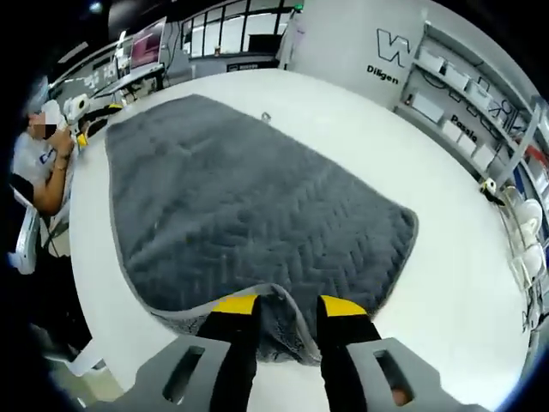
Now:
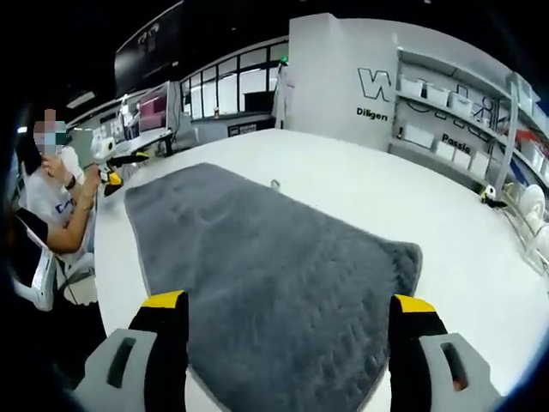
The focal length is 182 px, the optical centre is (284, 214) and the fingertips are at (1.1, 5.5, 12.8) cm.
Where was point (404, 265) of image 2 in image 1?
[398, 227]
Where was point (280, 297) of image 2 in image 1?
[255, 235]
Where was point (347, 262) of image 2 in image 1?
[337, 206]
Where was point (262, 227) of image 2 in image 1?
[245, 157]
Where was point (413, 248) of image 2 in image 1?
[409, 213]
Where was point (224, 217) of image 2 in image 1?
[204, 145]
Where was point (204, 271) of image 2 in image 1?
[174, 203]
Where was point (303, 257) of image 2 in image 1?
[286, 193]
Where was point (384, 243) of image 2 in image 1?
[379, 197]
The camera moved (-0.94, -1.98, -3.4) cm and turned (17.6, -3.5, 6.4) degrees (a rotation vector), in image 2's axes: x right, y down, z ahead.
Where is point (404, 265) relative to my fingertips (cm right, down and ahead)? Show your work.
Same point in image 1: (398, 227)
Lens distortion: too large to triangulate
Depth by eye: about 22.8 cm
Right of the camera: about 18.5 cm
Down from the camera: about 7.9 cm
From the fingertips = (right, down, depth) - fingertips = (18.5, 7.9, 22.8) - (1.1, 5.5, 12.8) = (17.4, 2.4, 10.0) cm
Between the fingers? no
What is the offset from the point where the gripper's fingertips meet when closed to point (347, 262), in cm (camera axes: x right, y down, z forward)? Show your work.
Same point in image 1: (337, 206)
Lens distortion: small
Corrected for the turn = (337, 206) rotated by (-17.6, 3.5, -6.4) degrees = (353, 256)
Disparity in x = 353 - 347 = 6 px, too small to triangulate
Depth by eye: about 24.5 cm
Right of the camera: about 9.1 cm
Down from the camera: about 6.9 cm
From the fingertips = (right, down, depth) - fingertips = (9.1, 6.9, 24.5) - (1.1, 5.5, 12.8) = (8.0, 1.4, 11.7) cm
Between the fingers? no
